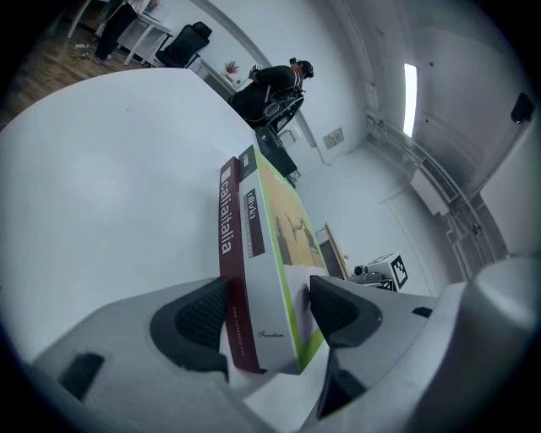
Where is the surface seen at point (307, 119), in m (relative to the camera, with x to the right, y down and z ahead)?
(0.814, -2.091, 2.363)

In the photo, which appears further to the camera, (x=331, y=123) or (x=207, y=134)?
(x=331, y=123)

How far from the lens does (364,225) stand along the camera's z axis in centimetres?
237.6

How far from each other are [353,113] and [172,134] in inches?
147.03

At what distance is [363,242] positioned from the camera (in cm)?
228.8

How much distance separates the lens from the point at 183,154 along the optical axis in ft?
0.438

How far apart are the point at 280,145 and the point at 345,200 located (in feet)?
9.663

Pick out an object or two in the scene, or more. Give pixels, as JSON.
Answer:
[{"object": "green cover", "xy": [283, 227]}]

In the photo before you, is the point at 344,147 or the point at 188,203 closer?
the point at 188,203

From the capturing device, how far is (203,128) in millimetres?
197

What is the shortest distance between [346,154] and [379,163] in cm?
95.2

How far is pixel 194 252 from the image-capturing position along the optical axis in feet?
0.323

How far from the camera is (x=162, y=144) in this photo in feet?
0.359

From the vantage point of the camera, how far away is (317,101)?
79.37 inches

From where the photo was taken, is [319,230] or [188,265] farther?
[319,230]

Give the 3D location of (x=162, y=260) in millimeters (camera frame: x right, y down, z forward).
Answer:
(-77, 32, 73)

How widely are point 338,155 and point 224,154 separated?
398.5cm

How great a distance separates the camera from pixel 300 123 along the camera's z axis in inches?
97.77
